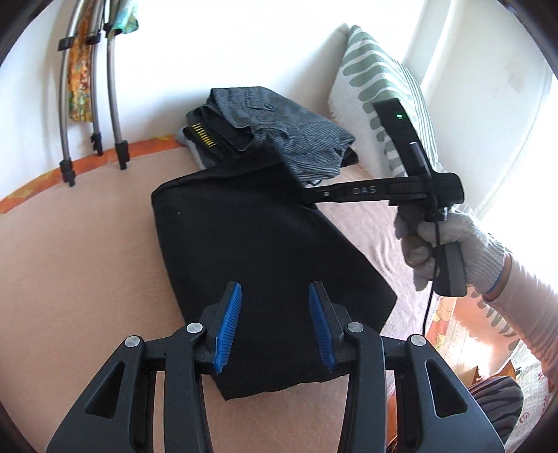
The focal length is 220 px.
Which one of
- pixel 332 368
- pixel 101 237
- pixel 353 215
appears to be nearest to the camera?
pixel 332 368

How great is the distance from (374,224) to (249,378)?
0.349 m

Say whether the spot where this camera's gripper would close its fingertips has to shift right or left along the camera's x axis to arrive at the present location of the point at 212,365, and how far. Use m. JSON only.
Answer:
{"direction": "left", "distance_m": 0.022}

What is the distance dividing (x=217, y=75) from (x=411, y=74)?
80.2 centimetres

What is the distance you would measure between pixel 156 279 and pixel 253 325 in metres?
0.122

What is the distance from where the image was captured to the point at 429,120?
69.9 cm

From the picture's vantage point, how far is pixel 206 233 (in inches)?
8.48

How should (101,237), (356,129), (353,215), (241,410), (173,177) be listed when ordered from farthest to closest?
(356,129)
(353,215)
(173,177)
(101,237)
(241,410)

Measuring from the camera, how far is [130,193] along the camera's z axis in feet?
0.902

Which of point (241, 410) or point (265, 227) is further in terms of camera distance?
point (265, 227)

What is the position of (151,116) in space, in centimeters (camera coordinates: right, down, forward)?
(-26.9, -24.8, 35.4)

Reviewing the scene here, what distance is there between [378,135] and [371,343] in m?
0.597

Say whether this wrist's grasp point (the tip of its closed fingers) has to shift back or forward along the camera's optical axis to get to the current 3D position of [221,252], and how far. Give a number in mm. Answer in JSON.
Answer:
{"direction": "forward", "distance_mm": 76}

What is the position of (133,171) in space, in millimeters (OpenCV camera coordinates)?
(-253, -106, 306)

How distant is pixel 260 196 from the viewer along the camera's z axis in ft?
0.810

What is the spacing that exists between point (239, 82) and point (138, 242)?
1.389 ft

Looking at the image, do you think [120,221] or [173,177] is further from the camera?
[173,177]

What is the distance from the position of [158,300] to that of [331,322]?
189mm

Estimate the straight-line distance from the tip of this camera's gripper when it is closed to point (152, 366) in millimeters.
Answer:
86

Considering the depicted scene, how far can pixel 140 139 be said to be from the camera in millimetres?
372

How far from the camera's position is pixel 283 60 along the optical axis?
420 mm

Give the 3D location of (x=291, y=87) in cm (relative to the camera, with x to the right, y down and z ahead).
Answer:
(3.9, -40.6, 50.4)

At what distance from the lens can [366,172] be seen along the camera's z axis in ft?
1.810

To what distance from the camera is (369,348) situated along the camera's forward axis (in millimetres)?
60

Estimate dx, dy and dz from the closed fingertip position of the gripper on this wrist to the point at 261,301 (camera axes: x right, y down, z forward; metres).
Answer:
(-0.014, 0.028, 0.056)

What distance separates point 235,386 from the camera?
0.146 meters

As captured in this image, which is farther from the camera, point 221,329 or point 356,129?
point 356,129
